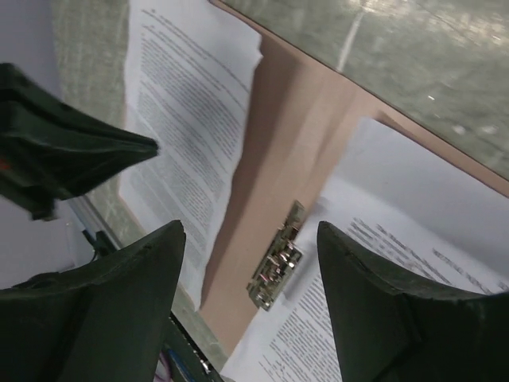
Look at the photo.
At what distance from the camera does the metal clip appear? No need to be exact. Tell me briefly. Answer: Seen from the camera, the metal clip lies at a depth of 24 cm.
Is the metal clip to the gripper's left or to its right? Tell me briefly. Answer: Relative to the end effector, the metal clip falls on the right.
